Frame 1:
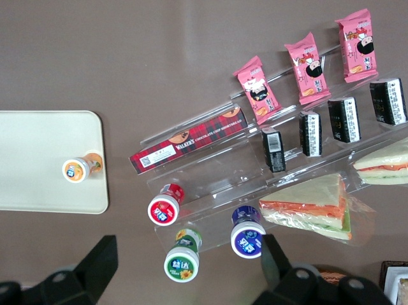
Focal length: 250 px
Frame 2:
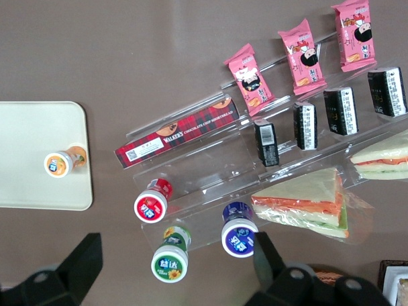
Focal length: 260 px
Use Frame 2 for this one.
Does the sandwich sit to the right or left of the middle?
Right

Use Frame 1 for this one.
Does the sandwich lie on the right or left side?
Right

